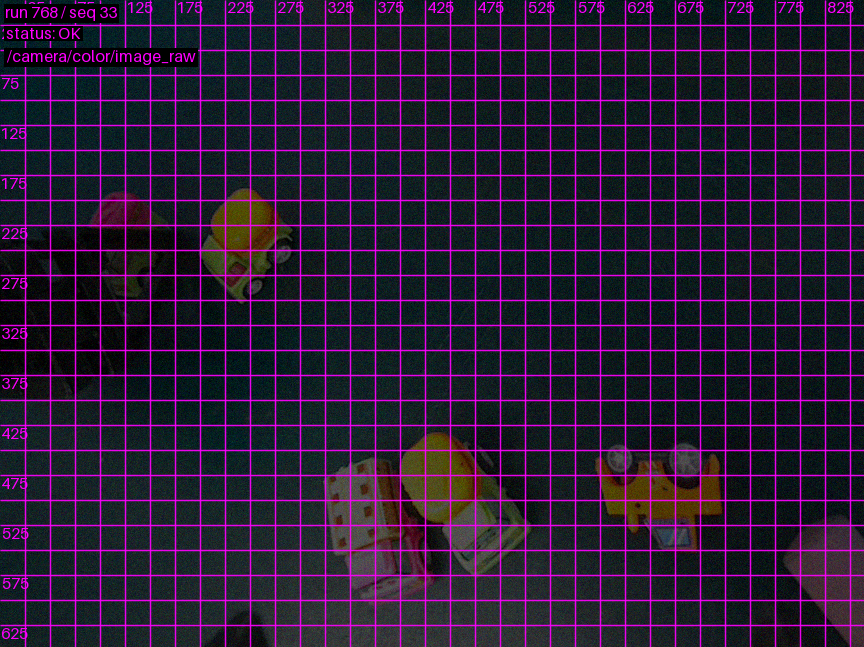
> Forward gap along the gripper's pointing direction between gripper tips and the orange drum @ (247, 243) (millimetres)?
About 217 mm
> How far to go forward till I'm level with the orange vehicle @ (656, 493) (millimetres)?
About 95 mm
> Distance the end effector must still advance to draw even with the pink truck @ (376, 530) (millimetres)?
About 104 mm
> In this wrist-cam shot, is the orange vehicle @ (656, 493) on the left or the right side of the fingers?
Right
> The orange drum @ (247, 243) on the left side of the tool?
Yes
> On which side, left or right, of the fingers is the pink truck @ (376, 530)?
Left
